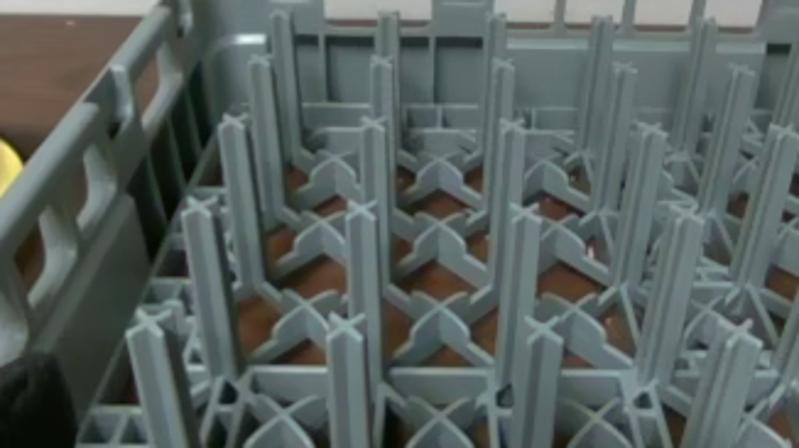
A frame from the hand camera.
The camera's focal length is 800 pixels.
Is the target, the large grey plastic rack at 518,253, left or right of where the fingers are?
From what I can see, right.
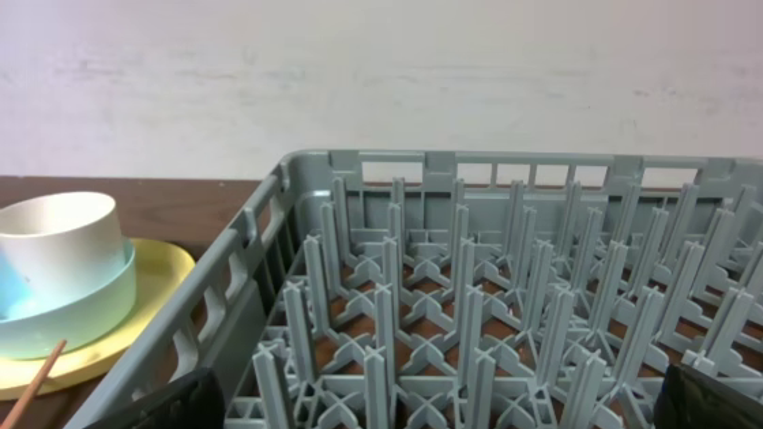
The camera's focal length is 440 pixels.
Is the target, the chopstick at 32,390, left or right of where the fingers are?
From what I can see, left.
